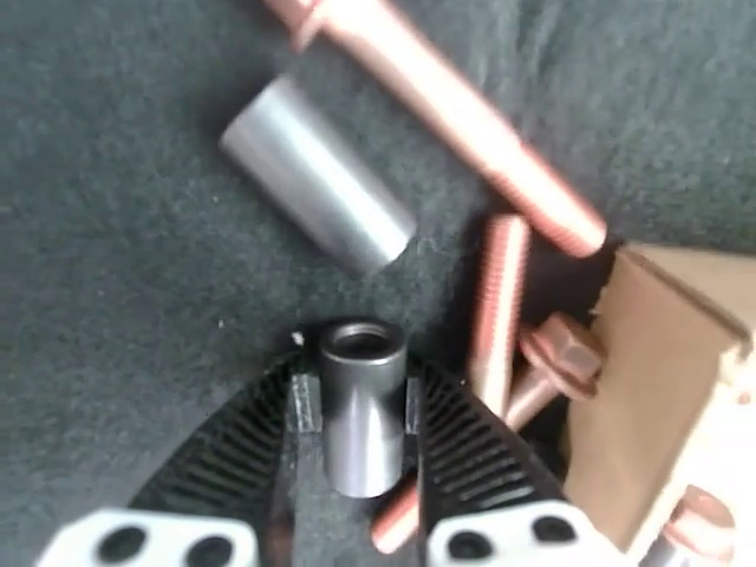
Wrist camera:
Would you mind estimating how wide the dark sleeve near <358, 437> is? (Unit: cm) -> around 1.9 cm
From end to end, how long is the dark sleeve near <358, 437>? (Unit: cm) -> around 4.0 cm
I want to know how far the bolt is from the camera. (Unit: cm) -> around 10.9 cm
